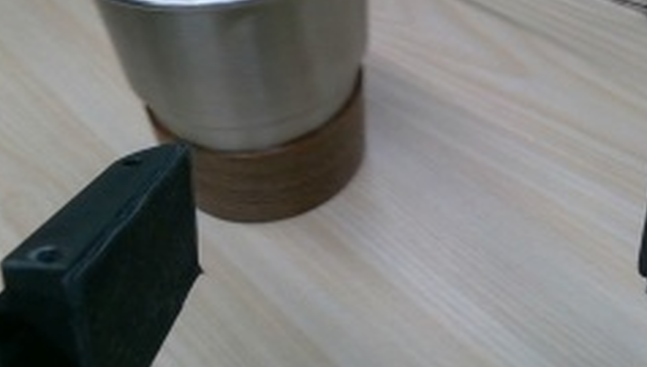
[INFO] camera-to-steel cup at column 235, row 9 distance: 12 centimeters
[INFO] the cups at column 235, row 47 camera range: 13 centimeters
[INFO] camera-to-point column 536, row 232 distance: 18 centimeters
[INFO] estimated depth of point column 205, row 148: 17 centimeters
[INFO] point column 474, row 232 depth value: 18 centimeters
